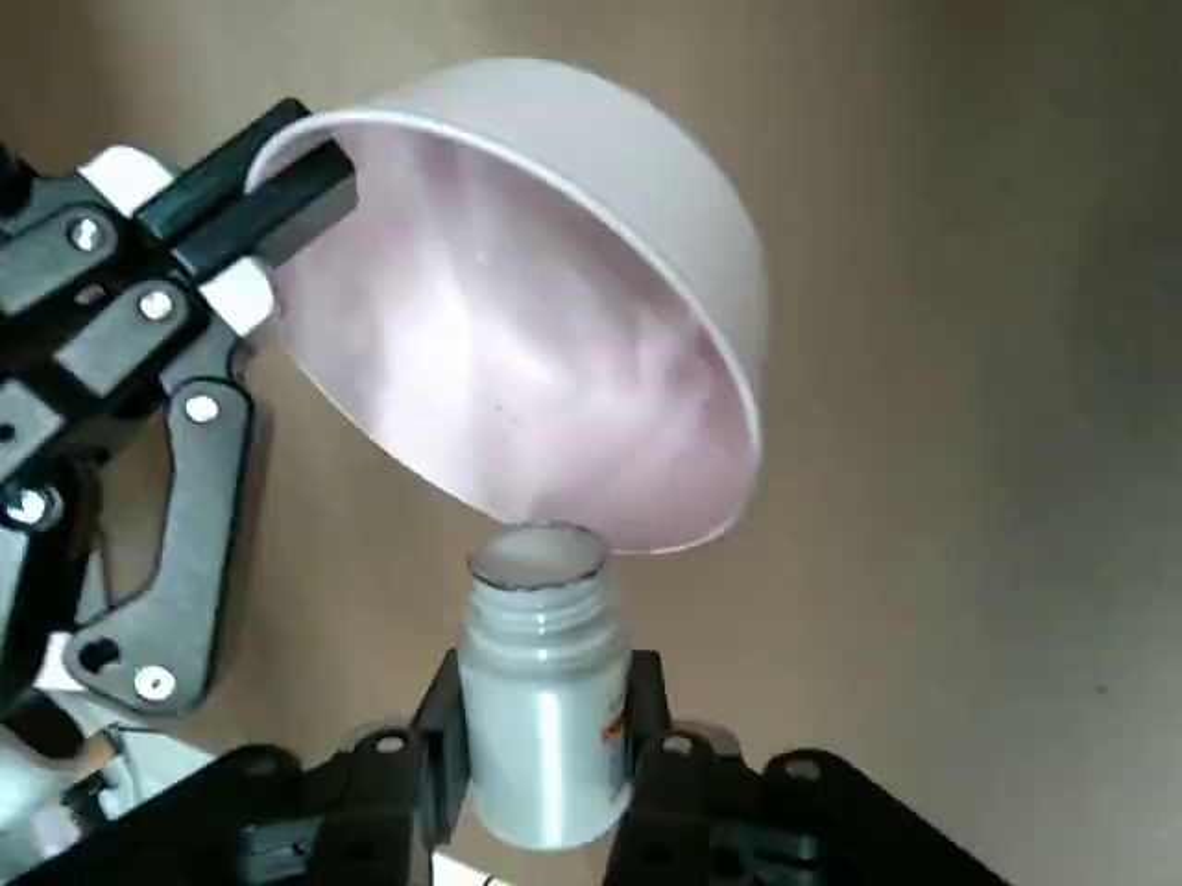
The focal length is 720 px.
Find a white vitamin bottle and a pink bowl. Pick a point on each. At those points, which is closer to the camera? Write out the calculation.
White vitamin bottle: pixel (543, 645), depth ≈ 12.0 cm
Pink bowl: pixel (519, 340), depth ≈ 18.2 cm
Compare the depths: 12.0 < 18.2
Answer: white vitamin bottle
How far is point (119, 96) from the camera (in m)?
0.503
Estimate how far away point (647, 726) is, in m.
0.118
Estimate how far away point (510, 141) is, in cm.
9.4
